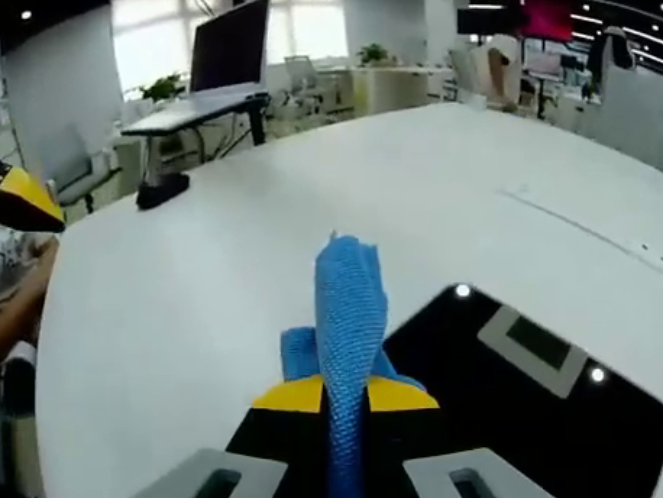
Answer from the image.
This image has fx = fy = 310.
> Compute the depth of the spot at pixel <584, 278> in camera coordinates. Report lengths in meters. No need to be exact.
~0.22 m
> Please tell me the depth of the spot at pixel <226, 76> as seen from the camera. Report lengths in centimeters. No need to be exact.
~64 cm
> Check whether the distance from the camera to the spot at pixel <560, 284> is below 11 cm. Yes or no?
no
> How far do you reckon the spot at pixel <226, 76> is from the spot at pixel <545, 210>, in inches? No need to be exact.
~29 in
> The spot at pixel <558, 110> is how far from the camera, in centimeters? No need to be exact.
~180 cm
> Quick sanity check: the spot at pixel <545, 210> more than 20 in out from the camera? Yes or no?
no
